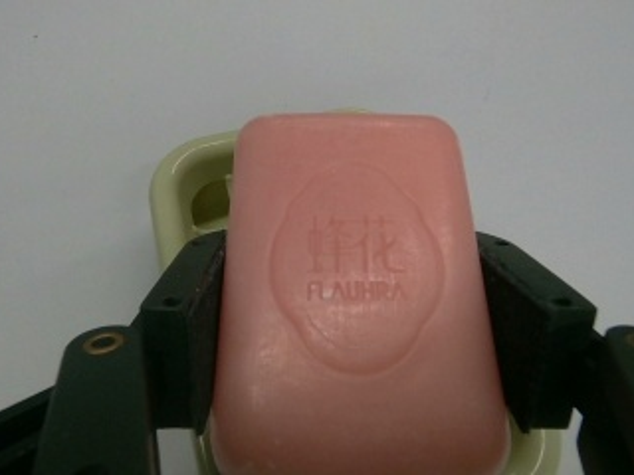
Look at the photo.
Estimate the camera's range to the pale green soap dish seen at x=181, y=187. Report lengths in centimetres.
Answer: 13.0 centimetres from the camera.
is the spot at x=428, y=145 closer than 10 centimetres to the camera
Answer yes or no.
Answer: Yes.
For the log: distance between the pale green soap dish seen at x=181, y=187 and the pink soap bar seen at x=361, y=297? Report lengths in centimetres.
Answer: Looks like 7.9 centimetres.
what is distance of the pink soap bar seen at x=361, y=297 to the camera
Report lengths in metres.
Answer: It's 0.074 metres away.
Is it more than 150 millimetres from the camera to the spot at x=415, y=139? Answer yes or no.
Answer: No.
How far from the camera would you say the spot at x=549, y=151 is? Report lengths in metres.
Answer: 0.188 metres or so.
